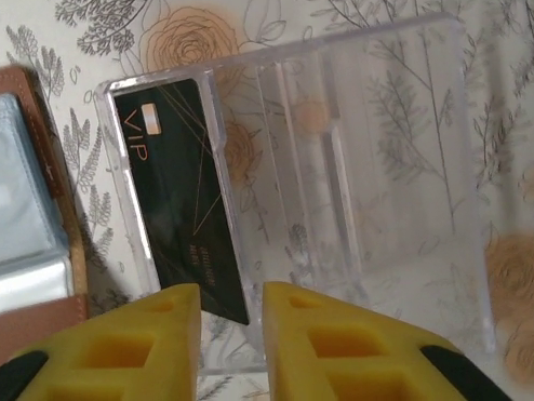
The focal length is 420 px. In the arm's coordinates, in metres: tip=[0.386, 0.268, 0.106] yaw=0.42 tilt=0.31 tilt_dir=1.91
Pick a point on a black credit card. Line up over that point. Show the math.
Black credit card: pixel (186, 196)
Going straight down, the gripper lands at: (226, 233)
Offset right in the image: about -0.014 m
Offset up in the image: about 0.010 m
Image right, in the arm's axes = (cos(yaw), sin(yaw)) = (cos(0.42), sin(0.42)) = (0.913, 0.408)
Image up, in the arm's axes = (-sin(yaw), cos(yaw)) = (-0.408, 0.913)
Move = offset right * image right + offset up * image up = -0.014 * (0.913, 0.408) + 0.010 * (-0.408, 0.913) = (-0.017, 0.003) m
Target = tip + move = (0.386, 0.268) + (-0.017, 0.003) = (0.369, 0.271) m
Length of the move = sqrt((-0.017)^2 + 0.003^2) = 0.017 m
Lined up before moving (within 0.02 m)? 0.017 < 0.02, so yes
